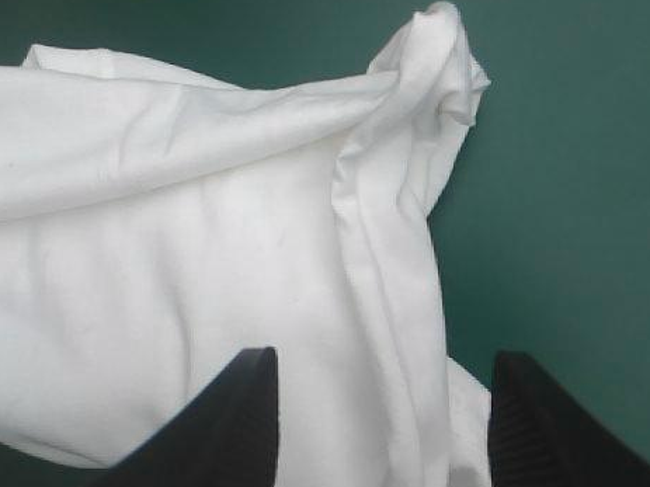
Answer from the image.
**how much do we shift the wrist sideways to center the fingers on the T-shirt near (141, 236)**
0.082 metres left

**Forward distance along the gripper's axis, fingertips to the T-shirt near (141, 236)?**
roughly 0.116 metres

